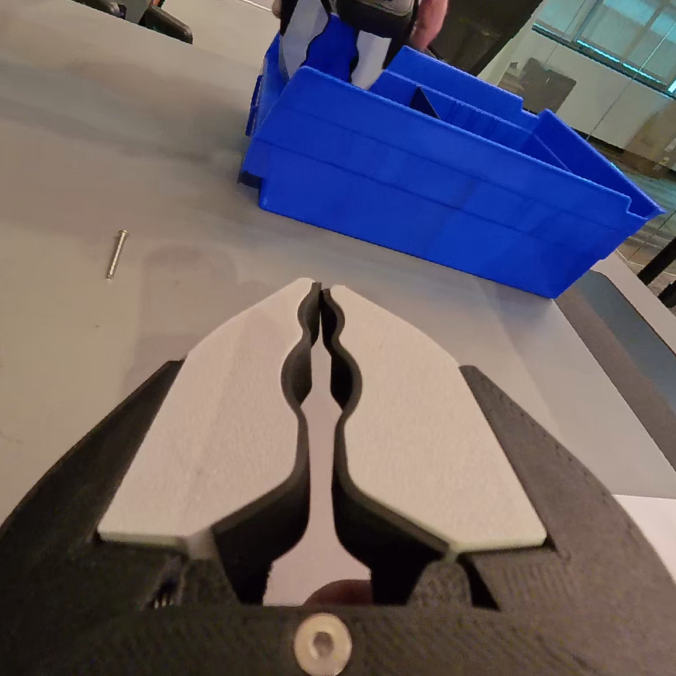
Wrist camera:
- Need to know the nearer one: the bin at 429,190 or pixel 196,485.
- Pixel 196,485.
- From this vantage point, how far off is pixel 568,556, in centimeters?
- 6.5 centimeters.
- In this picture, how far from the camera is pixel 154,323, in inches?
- 8.8 inches.
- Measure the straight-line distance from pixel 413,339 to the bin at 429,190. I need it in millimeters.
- 233 millimeters.
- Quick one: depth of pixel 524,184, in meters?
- 0.309 meters.
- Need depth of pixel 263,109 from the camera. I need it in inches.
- 12.9 inches.
